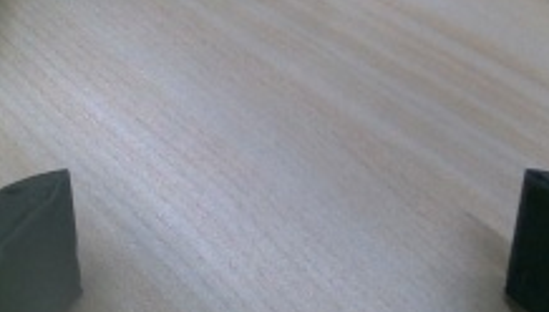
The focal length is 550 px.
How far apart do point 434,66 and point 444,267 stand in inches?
1.91

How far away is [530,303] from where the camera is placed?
0.302 feet

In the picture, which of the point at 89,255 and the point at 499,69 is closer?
the point at 89,255

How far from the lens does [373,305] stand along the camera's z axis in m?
0.101

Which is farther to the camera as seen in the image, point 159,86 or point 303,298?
point 159,86

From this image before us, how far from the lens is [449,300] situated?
0.102 meters

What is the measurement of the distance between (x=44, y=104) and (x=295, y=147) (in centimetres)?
5.7

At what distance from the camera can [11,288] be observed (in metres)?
0.067

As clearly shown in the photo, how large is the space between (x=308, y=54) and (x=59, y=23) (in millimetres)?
61

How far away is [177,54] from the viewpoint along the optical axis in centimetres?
12.9

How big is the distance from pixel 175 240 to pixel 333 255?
0.031 meters

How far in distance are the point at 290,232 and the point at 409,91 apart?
44 mm

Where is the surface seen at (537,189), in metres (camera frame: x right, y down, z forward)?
(0.039, 0.005, 0.084)

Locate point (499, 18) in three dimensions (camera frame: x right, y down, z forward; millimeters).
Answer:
(55, -34, 138)

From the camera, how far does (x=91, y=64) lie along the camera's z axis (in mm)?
126

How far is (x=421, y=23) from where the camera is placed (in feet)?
0.446

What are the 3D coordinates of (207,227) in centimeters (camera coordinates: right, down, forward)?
(-1.3, 1.4, 10.7)

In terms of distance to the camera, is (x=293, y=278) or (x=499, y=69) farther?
(x=499, y=69)

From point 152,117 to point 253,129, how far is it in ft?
0.073

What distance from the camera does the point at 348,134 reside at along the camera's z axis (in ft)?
0.392

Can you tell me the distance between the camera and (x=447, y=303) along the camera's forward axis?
10.2 centimetres
